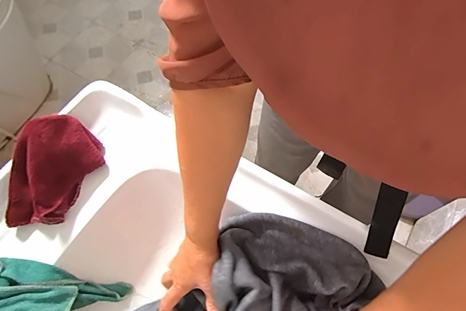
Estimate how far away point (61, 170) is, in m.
0.42
